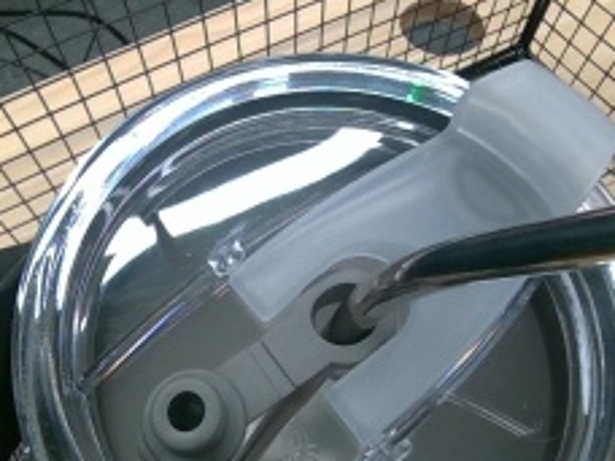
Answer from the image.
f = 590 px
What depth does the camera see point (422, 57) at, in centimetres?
34.2 cm.

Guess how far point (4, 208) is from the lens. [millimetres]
292 mm.

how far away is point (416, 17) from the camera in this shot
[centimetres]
35.9 cm.

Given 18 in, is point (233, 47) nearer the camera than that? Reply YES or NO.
YES.

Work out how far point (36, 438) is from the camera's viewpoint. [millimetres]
77 mm.

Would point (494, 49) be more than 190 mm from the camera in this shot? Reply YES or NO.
YES.

